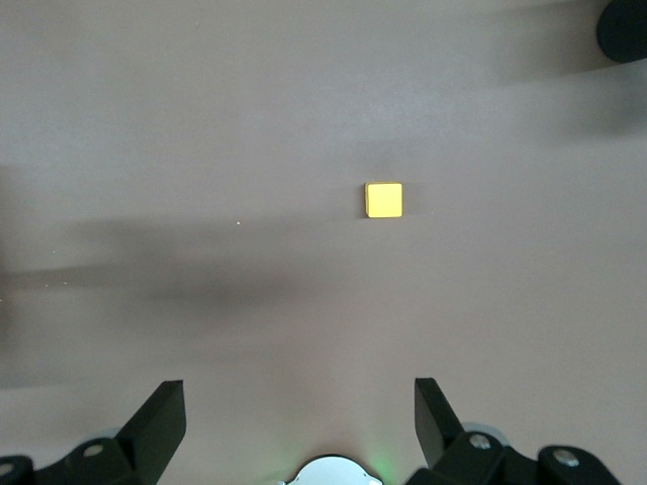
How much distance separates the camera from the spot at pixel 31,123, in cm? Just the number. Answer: 59.7
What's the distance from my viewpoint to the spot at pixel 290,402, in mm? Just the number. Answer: 702
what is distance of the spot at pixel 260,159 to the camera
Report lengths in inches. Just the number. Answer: 23.9
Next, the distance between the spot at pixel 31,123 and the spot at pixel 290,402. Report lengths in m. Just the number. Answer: 0.620
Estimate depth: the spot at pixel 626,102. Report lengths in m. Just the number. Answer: 0.586
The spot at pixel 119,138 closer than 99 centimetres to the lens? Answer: Yes
